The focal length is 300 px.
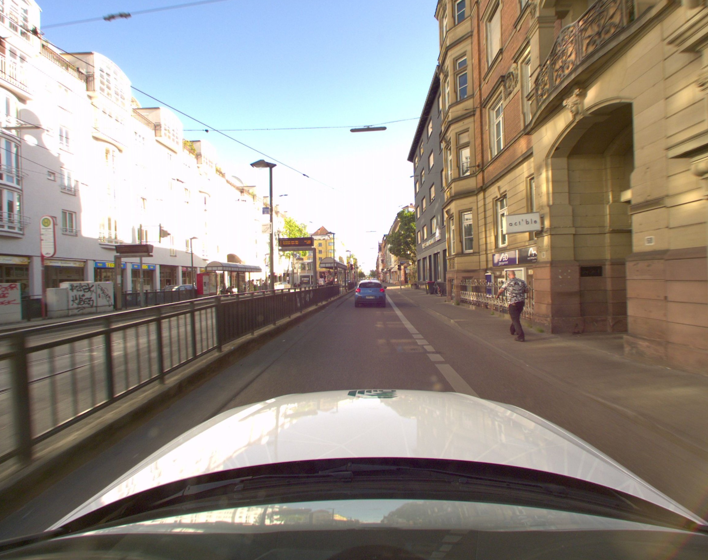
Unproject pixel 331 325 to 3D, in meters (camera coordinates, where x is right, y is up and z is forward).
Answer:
(-0.73, -1.49, 9.84)

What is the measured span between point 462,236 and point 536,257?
23.8 feet

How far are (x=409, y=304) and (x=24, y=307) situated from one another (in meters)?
16.2

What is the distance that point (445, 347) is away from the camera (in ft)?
22.1

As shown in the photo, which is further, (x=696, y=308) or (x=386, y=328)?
(x=386, y=328)

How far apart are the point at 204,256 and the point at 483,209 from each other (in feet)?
109

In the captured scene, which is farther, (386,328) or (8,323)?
(8,323)

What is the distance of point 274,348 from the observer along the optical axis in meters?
6.80

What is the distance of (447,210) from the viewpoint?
1602 centimetres

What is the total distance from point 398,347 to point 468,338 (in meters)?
2.23

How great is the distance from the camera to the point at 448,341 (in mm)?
7353

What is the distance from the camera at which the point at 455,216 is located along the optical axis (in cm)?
1506

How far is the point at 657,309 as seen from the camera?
4525 mm

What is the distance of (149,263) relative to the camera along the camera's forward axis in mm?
27674

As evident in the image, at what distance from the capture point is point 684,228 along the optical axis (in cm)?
415

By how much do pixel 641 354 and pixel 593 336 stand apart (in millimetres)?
2526

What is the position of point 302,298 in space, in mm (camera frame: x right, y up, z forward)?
(-1904, -675, 11247)

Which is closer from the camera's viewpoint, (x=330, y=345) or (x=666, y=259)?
(x=666, y=259)

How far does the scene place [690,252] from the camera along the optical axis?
4082 millimetres

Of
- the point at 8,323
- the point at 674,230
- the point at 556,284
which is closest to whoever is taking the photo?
the point at 674,230

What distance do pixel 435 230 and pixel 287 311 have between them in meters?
17.5

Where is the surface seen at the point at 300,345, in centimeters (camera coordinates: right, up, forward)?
(-126, -153, 708)

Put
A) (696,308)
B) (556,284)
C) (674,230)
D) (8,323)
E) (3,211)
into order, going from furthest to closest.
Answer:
(3,211), (8,323), (556,284), (674,230), (696,308)
